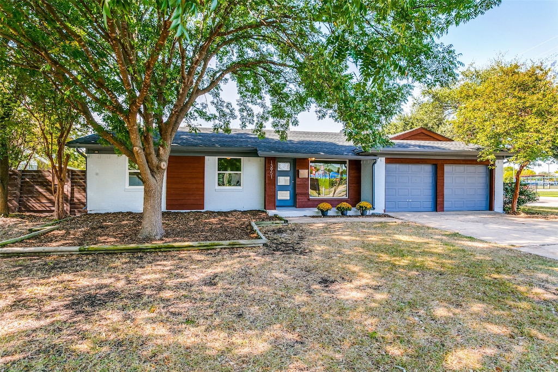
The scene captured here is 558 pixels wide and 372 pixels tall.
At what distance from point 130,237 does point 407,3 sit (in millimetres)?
6904

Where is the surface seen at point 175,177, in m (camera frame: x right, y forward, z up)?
(-3.81, 10.12, 0.30)

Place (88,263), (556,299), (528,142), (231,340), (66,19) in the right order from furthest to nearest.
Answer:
(528,142) > (66,19) > (88,263) > (556,299) > (231,340)

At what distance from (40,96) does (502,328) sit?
10429 mm

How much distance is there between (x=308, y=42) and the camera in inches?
227

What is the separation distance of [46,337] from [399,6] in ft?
20.3

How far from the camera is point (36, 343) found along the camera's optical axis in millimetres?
2379

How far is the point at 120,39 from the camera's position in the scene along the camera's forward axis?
5.01 meters

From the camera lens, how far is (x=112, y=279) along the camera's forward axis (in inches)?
153

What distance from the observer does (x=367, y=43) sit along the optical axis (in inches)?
164

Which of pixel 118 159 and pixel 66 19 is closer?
pixel 66 19

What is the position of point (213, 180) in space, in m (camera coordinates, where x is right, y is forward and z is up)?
(-2.49, 10.49, 0.23)

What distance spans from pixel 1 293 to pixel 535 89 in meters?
18.4

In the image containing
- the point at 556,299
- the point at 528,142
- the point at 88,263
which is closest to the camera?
the point at 556,299

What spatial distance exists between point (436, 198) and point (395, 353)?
10701 mm

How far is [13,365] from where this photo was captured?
2.10 meters

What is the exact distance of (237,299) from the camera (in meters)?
3.26

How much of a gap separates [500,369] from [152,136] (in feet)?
21.0

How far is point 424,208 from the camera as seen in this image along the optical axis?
1138cm

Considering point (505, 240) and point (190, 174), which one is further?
point (190, 174)

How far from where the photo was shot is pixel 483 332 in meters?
2.57

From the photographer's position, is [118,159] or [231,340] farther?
[118,159]

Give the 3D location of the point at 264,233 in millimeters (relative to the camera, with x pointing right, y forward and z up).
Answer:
(-367, 6957, -1217)
